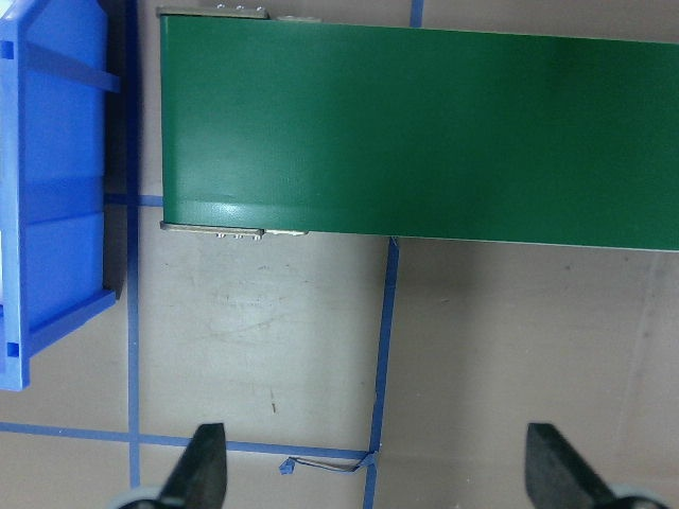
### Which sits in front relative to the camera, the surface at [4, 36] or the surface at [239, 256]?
That's the surface at [4, 36].

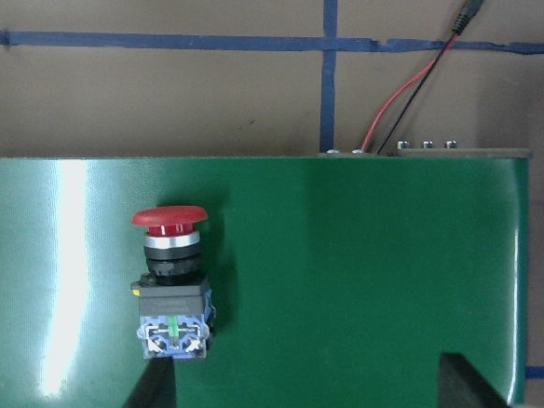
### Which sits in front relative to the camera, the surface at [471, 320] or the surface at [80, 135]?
That's the surface at [471, 320].

